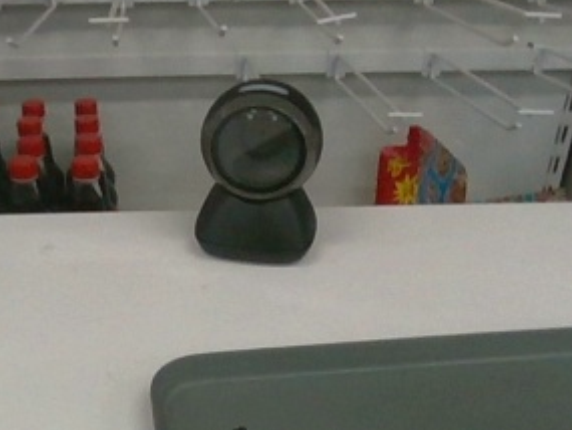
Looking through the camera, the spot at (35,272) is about 0.606 metres away.
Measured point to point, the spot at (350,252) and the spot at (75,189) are 0.348 metres apart.
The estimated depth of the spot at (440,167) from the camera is 1.135 metres.
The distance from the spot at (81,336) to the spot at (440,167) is 0.702 metres.
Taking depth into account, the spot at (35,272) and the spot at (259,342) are 0.188 metres apart.
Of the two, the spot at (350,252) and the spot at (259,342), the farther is the spot at (350,252).
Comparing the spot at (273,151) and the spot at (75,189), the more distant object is the spot at (75,189).
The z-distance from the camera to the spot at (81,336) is 0.539 metres.
